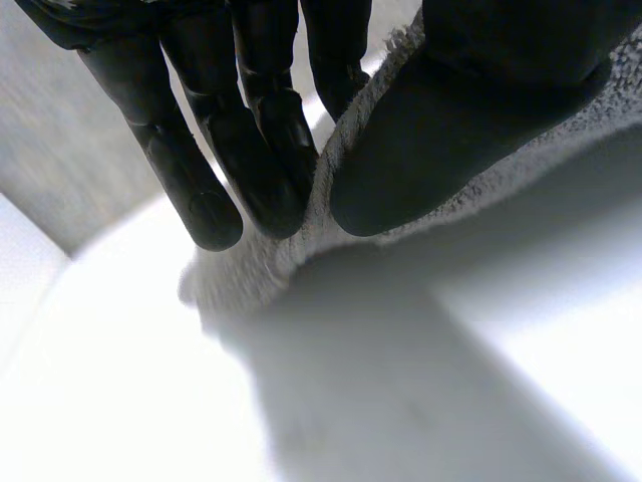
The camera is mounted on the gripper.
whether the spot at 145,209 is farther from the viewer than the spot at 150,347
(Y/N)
Y
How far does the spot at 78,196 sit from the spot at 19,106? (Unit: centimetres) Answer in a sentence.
That's roughly 14.2 centimetres.
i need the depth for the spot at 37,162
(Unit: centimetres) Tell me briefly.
About 58.1 centimetres from the camera.
